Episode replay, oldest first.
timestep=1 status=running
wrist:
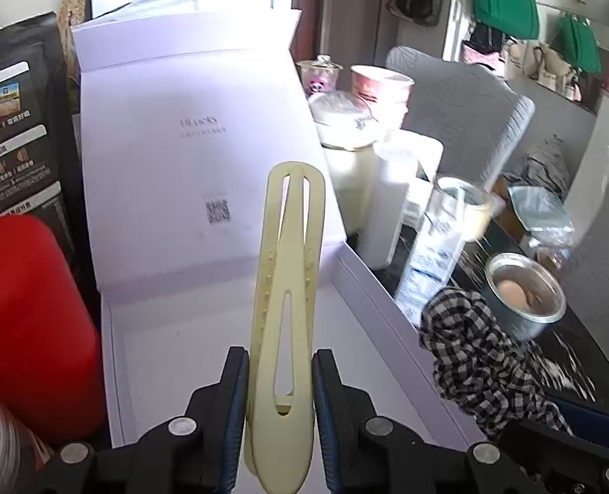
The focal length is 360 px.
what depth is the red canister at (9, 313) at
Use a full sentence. The red canister at (9, 313) has a depth from the camera of 13.0cm.
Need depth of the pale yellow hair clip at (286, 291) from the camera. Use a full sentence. From the lens, the pale yellow hair clip at (286, 291) is about 11.9cm away.
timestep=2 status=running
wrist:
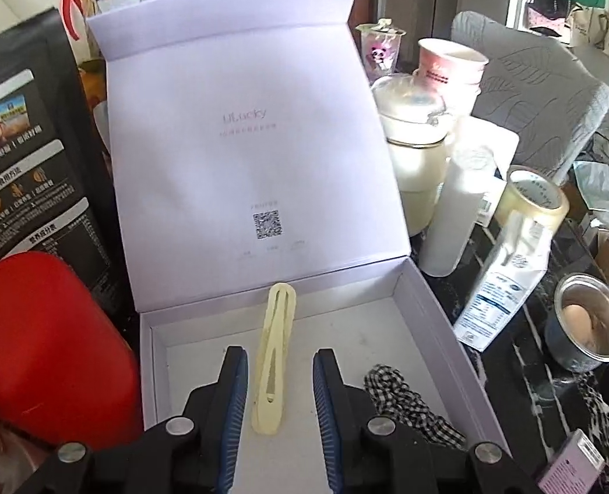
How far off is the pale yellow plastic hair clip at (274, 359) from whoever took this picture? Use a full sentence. The camera sees the pale yellow plastic hair clip at (274, 359) at a depth of 25.1cm.
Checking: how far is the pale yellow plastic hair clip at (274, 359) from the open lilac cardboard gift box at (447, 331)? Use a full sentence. The open lilac cardboard gift box at (447, 331) lies at a distance from the pale yellow plastic hair clip at (274, 359) of about 13.0cm.
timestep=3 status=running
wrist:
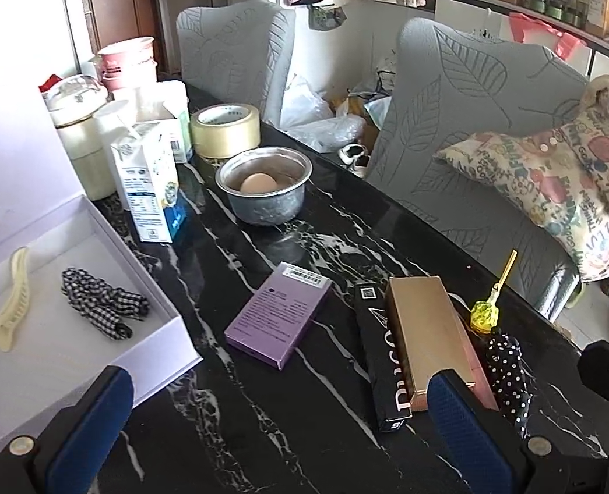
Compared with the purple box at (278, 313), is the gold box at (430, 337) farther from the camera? no
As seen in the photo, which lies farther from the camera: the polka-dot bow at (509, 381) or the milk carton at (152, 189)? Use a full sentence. In terms of distance to the camera, between the polka-dot bow at (509, 381) and the milk carton at (152, 189) the larger belongs to the milk carton.
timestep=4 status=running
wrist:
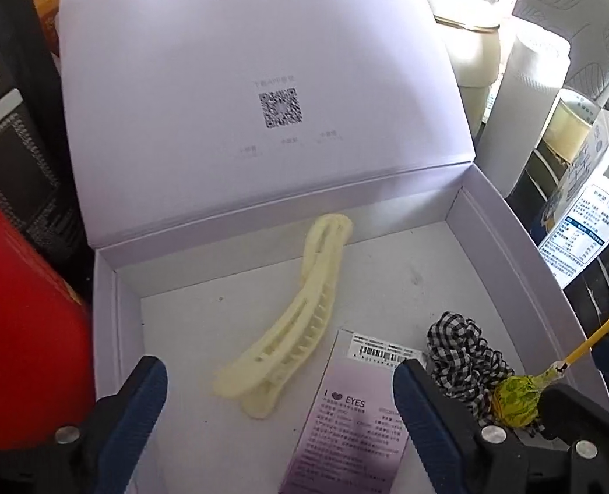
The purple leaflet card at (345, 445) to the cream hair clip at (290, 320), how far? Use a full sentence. The straight-line distance between the purple leaflet card at (345, 445) and the cream hair clip at (290, 320) is 6.8cm.
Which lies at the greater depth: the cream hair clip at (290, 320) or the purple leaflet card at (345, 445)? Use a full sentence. In this photo, of the cream hair clip at (290, 320) and the purple leaflet card at (345, 445), the more distant one is the cream hair clip.
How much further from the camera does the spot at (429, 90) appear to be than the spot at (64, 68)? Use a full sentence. The spot at (429, 90) is farther from the camera than the spot at (64, 68) by 3.9cm.
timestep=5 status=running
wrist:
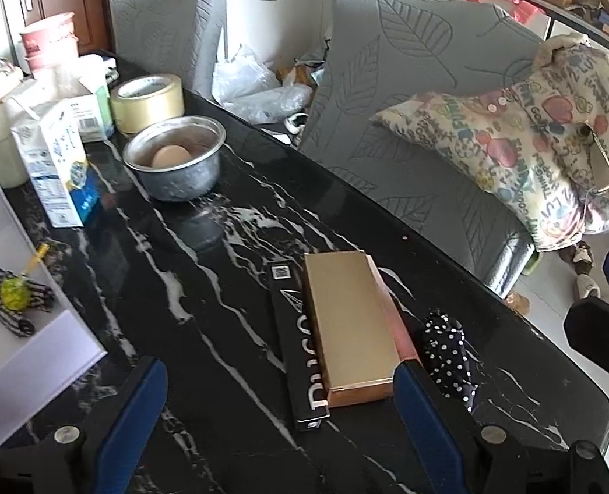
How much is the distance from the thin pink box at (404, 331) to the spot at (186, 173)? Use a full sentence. The real-world distance between the thin pink box at (404, 331) and the spot at (186, 173) is approximately 22.0cm.
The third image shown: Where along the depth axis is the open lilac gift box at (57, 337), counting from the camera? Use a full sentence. Measured from the camera, the open lilac gift box at (57, 337) is 26.0cm away.
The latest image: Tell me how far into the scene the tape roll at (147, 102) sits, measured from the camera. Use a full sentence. The tape roll at (147, 102) sits 40.1cm from the camera.
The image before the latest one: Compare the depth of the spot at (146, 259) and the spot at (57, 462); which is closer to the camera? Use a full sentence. Of the spot at (146, 259) and the spot at (57, 462), nearest the camera position is the spot at (57, 462).
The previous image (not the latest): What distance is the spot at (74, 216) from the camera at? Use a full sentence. The depth of the spot at (74, 216) is 18.5cm.
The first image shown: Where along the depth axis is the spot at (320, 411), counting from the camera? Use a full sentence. The depth of the spot at (320, 411) is 8.9cm.
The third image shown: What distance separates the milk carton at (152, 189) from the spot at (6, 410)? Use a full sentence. In the real scene, the milk carton at (152, 189) and the spot at (6, 410) are separated by 24.9cm, point to point.
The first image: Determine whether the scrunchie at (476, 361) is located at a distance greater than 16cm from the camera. no
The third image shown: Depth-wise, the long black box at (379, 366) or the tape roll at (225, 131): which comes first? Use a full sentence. Between the long black box at (379, 366) and the tape roll at (225, 131), the one closer to the camera is the long black box.
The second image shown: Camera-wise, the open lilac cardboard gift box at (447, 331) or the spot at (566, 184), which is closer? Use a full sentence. From the camera's viewpoint, the closer of the open lilac cardboard gift box at (447, 331) and the spot at (566, 184) is the open lilac cardboard gift box at (447, 331).
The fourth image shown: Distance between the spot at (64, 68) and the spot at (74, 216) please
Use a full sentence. Measured point to point, the spot at (64, 68) and the spot at (74, 216) are 9.0cm apart.
